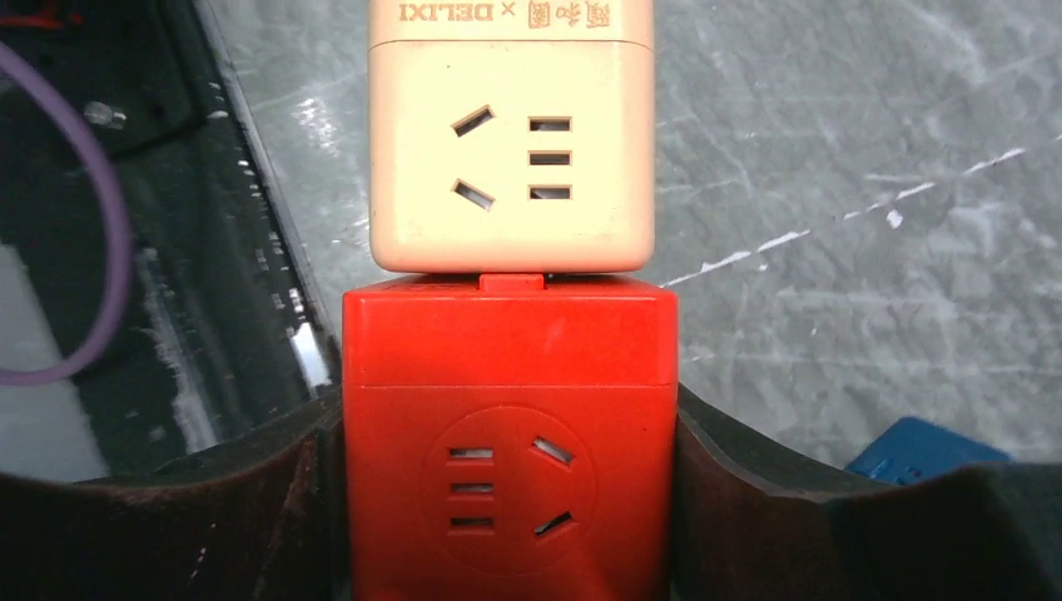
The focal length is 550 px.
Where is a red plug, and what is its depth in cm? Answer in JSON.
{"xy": [510, 369], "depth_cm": 9.1}
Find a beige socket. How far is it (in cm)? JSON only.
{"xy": [514, 122], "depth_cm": 9.8}
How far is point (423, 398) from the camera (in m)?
0.091
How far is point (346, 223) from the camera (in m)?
0.251
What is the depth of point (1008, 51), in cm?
23.3
